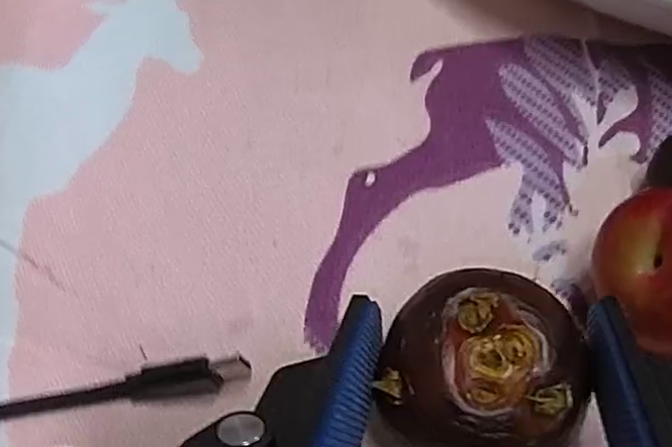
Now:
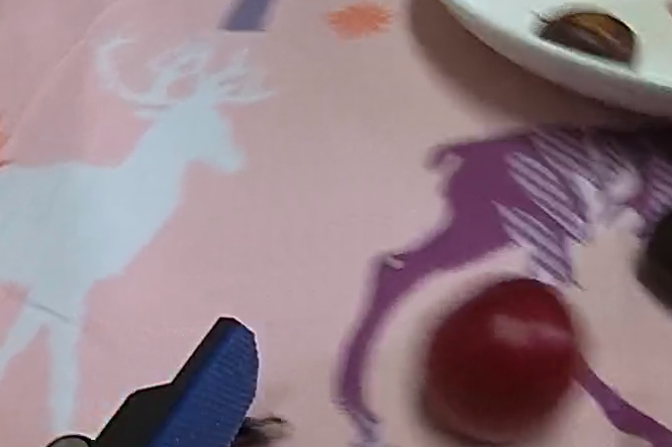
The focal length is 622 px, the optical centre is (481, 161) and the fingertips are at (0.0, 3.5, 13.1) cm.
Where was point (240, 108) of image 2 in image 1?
[201, 2]
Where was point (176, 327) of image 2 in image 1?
[126, 252]
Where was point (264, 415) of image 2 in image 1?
[226, 354]
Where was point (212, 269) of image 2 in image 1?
[165, 184]
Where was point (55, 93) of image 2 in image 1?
out of view
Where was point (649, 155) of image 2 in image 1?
[650, 76]
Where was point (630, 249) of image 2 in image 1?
[628, 176]
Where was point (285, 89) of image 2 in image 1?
out of view
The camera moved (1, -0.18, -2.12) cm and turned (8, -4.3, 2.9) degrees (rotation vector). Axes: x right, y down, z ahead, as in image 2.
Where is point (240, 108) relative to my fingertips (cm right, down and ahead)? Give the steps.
Same point in image 1: (201, 2)
Lens distortion: too large to triangulate
Estimated depth ≈ 24.5 cm
Right of the camera ≈ -10.1 cm
Down from the camera ≈ -2.2 cm
Offset = (right, down, depth) - fingertips = (-10.1, -2.2, 24.5) - (0.0, 3.5, 13.1) = (-10.1, -5.7, 11.4) cm
Would closing now pinch that exact spot? no
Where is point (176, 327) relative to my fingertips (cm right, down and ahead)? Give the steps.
Same point in image 1: (126, 252)
Lens distortion: too large to triangulate
Estimated depth ≈ 16.6 cm
Right of the camera ≈ -9.2 cm
Down from the camera ≈ 5.0 cm
Offset = (right, down, depth) - fingertips = (-9.2, 5.0, 16.6) - (0.0, 3.5, 13.1) = (-9.2, 1.5, 3.5) cm
Would closing now pinch that exact spot? no
